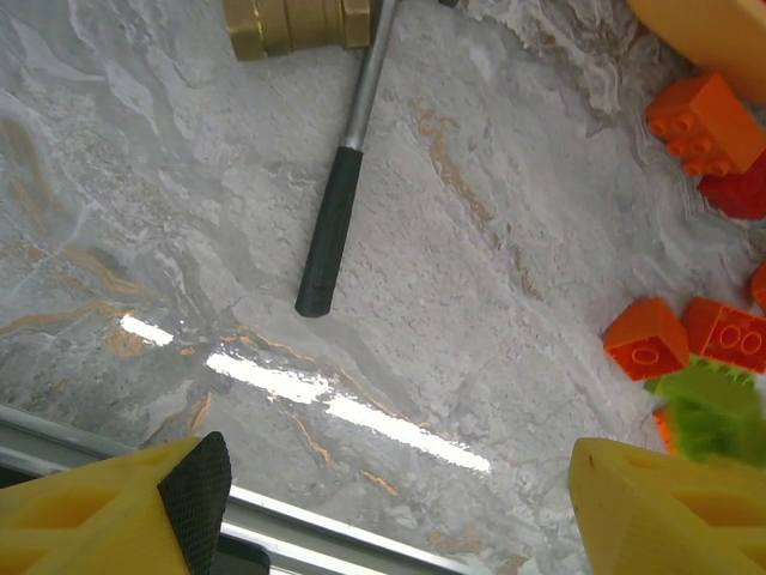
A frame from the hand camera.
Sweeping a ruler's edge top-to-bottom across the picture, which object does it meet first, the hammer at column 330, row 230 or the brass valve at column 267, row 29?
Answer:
the brass valve
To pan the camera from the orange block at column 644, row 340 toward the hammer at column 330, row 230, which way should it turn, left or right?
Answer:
left
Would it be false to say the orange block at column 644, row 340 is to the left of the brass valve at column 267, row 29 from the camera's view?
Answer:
yes
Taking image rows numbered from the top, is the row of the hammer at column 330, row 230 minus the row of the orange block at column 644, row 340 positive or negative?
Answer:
negative
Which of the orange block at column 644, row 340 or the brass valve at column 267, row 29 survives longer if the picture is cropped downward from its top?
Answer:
the orange block
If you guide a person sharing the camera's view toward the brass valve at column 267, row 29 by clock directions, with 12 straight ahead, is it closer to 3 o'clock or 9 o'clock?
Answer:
9 o'clock
